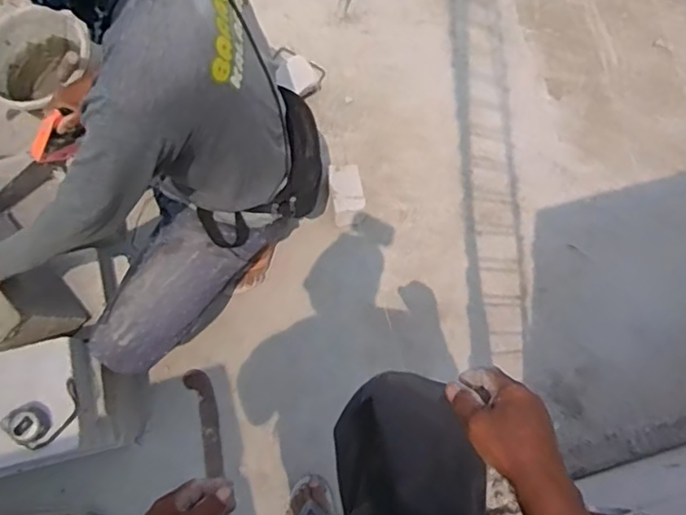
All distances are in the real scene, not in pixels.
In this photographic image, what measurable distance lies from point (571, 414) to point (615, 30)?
1100 millimetres

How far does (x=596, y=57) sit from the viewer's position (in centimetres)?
167.0

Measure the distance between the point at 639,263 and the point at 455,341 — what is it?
527 mm

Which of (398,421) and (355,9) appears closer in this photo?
(398,421)

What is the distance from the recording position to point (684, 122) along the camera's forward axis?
1.618 m

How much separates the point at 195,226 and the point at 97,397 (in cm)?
38.2

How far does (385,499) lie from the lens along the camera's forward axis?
0.618 metres

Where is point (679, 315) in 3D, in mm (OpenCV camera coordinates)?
(822, 142, 1446)

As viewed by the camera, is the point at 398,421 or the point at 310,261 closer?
the point at 398,421

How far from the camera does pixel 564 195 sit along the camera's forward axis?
1.543 m

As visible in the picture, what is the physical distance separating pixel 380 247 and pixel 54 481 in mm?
923

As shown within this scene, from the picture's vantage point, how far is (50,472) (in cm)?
134.1

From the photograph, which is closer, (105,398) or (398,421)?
(398,421)

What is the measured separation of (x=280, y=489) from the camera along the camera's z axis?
1.304 metres

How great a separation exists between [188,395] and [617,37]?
152.5 cm

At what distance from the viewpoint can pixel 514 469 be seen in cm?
47.7

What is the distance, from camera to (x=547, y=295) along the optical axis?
1.459 metres

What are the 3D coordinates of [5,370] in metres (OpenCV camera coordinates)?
(-0.624, 0.208, 1.096)

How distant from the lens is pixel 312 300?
1.430 metres

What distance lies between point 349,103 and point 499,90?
1.349 ft

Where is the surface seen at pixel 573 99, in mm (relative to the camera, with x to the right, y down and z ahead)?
(640, -439, 1630)

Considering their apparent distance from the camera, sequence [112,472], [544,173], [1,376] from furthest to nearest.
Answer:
1. [544,173]
2. [112,472]
3. [1,376]

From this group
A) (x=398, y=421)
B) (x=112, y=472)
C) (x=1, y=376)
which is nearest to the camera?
(x=398, y=421)
